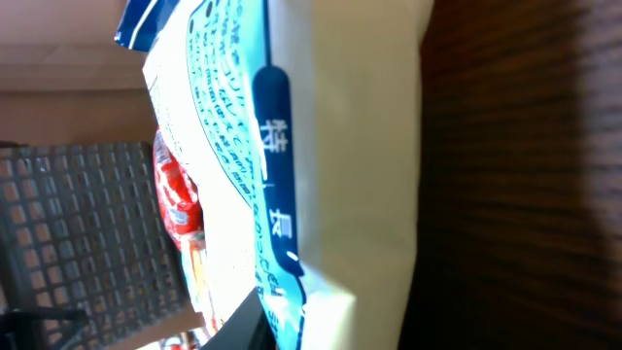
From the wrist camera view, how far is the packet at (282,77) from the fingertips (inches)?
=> 2.7
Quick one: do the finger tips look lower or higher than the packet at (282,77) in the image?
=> lower
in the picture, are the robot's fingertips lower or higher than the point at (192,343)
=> higher
